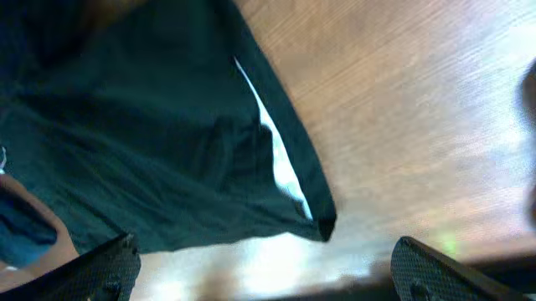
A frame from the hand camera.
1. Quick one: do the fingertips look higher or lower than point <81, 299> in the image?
Higher.
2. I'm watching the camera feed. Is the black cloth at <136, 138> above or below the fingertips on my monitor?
Above.
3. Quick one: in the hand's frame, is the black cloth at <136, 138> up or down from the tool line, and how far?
Down by 1.9 in.
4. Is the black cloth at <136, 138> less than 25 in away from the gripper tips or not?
Yes.
